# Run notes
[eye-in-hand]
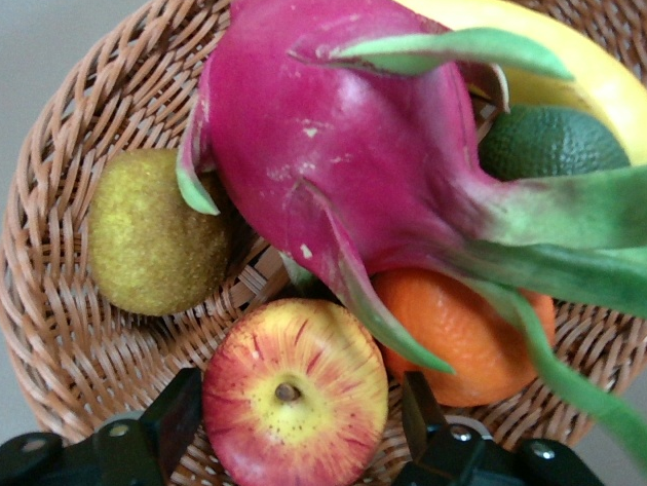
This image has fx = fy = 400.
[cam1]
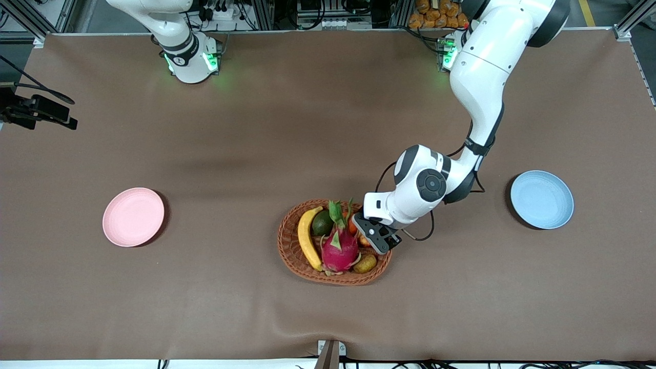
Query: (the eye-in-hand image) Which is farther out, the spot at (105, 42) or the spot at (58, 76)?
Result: spot at (58, 76)
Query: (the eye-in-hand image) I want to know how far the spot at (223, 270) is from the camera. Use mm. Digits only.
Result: 171
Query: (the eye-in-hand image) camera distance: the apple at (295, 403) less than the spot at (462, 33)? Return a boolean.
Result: false
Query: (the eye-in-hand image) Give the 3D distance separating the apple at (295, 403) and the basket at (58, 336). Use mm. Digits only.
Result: 89
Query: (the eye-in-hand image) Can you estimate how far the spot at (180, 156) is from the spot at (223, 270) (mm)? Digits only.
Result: 57
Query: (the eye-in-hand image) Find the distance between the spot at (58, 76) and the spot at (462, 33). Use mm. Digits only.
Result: 222
